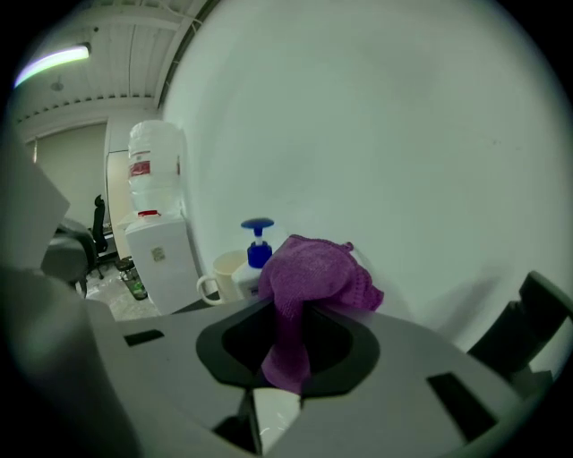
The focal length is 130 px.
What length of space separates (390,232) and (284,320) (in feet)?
0.387

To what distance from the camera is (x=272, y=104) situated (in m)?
0.149

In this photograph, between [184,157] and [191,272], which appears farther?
[191,272]

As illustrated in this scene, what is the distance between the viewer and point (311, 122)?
12.6 cm

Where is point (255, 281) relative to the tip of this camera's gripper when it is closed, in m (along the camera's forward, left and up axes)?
(0.033, 0.027, -0.005)

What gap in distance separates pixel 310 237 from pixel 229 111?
0.290 m

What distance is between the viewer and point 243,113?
0.612 ft

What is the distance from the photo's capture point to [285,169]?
16.4 centimetres

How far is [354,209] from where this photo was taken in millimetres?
124

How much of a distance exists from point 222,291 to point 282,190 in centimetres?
17.5

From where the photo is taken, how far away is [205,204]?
37.0 cm

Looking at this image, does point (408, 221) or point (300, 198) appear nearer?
point (408, 221)

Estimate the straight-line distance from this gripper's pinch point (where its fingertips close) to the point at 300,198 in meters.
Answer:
0.107

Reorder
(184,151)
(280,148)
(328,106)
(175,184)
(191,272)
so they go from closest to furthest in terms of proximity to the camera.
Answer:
(328,106), (280,148), (184,151), (175,184), (191,272)

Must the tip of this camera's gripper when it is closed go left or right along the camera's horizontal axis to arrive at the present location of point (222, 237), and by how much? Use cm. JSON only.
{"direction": "left", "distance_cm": 16.4}

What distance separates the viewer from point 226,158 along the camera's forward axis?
0.244 meters

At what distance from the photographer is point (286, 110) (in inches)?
5.51

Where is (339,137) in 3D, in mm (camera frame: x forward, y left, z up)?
(114, -52, 90)

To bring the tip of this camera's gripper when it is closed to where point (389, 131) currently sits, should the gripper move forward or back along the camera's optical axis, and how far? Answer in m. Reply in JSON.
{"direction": "back", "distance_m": 0.021}

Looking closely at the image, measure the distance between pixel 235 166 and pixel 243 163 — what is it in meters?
0.031

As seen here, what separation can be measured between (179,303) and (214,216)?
67.7cm

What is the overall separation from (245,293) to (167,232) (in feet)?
2.041

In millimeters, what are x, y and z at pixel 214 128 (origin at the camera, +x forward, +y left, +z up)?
(259, 175, 241)

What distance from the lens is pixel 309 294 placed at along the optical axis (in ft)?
0.280

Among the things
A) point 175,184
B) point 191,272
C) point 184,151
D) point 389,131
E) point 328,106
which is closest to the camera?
point 389,131

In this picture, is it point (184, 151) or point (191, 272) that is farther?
point (191, 272)

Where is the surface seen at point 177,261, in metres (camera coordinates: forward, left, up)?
(0.568, 0.557, -0.170)
